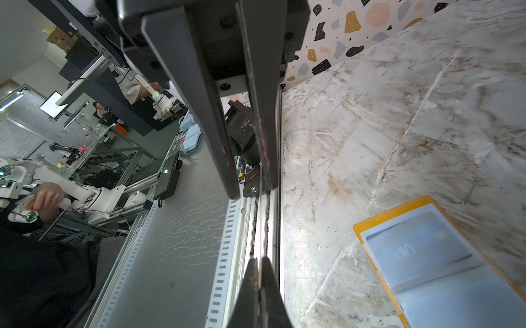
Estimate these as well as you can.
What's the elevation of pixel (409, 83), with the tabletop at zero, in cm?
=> Its height is 0.0 cm.
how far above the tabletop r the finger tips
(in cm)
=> The drop is 21.5 cm.
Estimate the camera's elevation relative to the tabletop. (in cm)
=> It's 30.3 cm up.
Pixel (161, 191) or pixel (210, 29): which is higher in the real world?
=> Pixel (210, 29) is higher.
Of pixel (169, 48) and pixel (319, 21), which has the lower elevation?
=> It's pixel (319, 21).
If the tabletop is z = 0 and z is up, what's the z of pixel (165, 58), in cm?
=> It's 29.7 cm up.
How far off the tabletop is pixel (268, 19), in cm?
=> Its height is 28.3 cm.
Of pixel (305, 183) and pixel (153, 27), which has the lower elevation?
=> It's pixel (305, 183).
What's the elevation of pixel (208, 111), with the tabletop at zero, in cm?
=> Its height is 27.5 cm.
